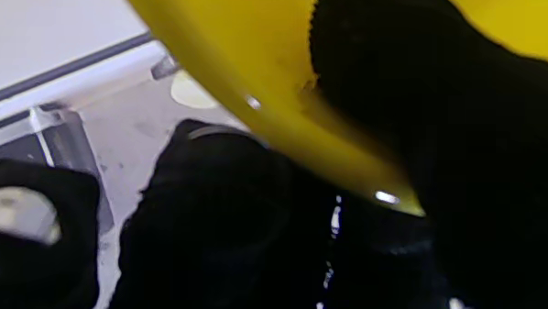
How far off is the spot at pixel 86,63 from whoever took this picture in cm? Format: JSON
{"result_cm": 36.0}

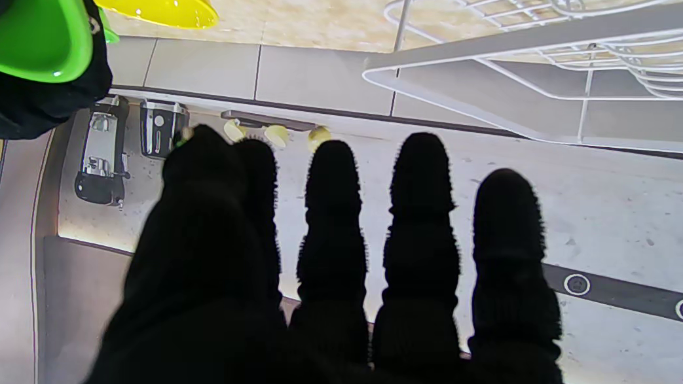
How far off is the spot at pixel 133,171 from whoever took this picture in cm? Format: JSON
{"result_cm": 68.8}

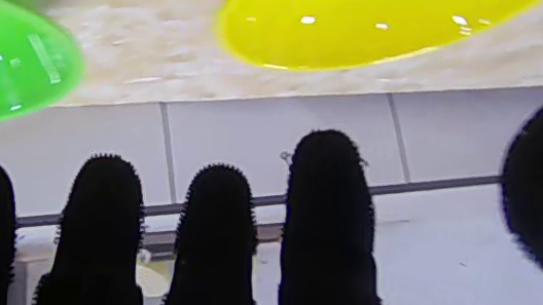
How far off is the spot at pixel 104,152 from whoever took this picture in cm? Format: JSON
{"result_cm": 46.0}

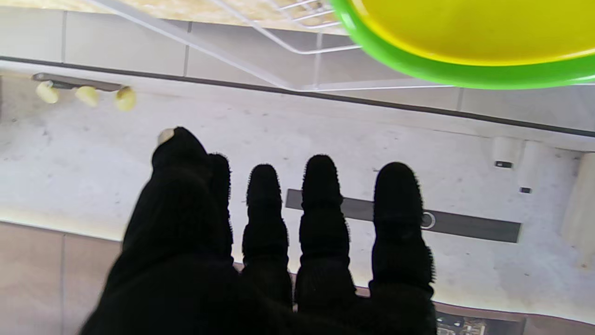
How far off is the spot at pixel 215,85 from whoever took this picture in cm? Format: JSON
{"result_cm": 43.7}

